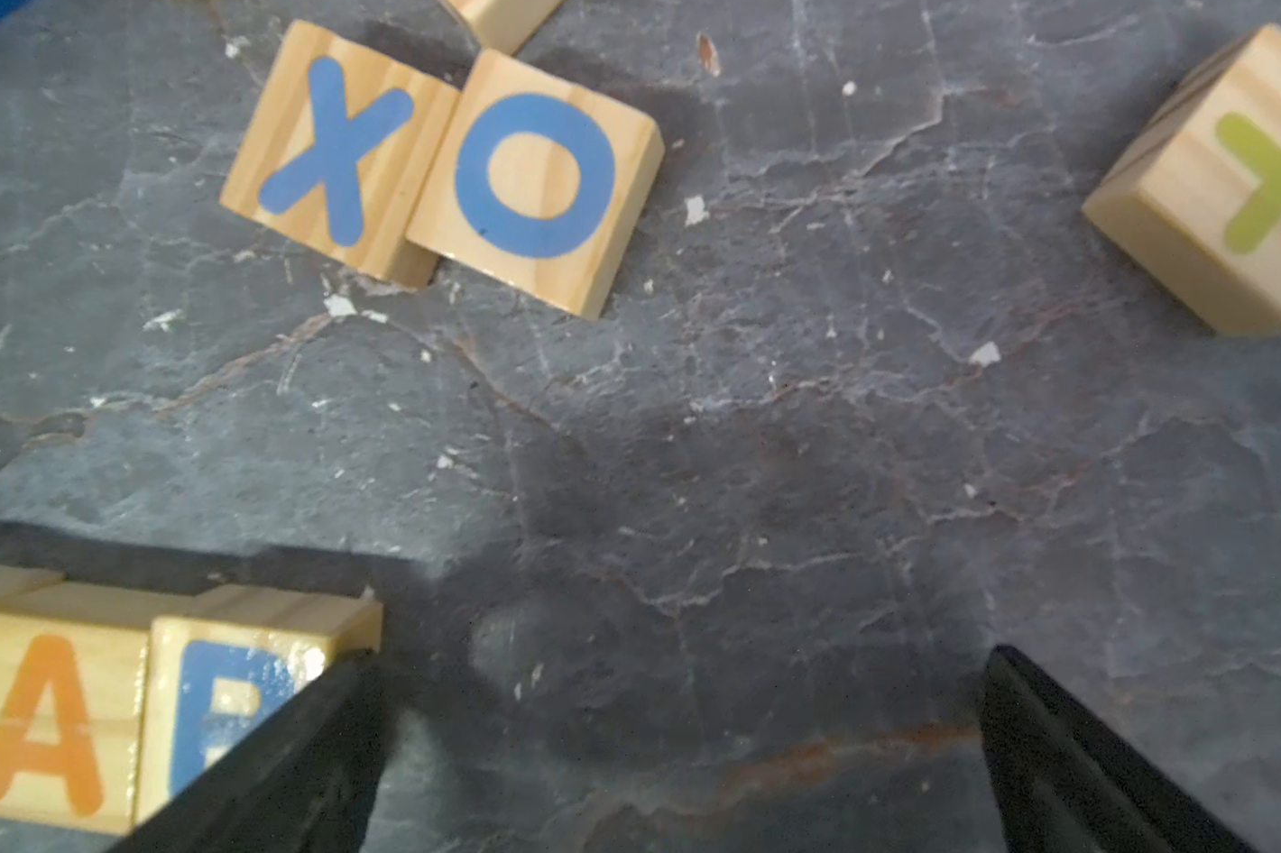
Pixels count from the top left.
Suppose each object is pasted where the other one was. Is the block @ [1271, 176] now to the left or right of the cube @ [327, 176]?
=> Left.
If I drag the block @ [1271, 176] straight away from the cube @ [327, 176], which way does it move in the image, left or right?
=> Right.
